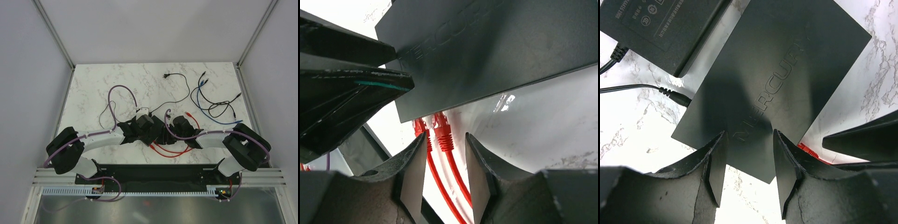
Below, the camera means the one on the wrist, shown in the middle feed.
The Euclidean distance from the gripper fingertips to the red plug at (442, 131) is 0.7 cm.
